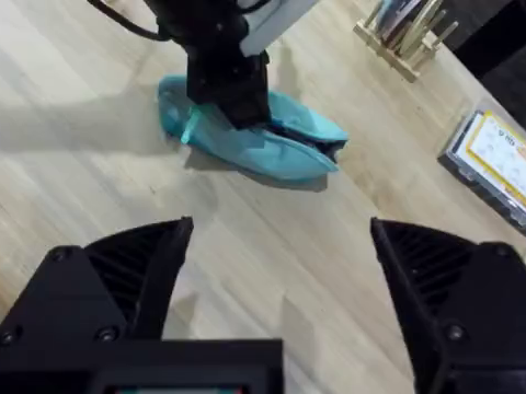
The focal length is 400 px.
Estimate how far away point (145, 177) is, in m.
0.477
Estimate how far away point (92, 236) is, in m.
0.444
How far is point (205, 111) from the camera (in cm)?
44.8
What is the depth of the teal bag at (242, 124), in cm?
48.0
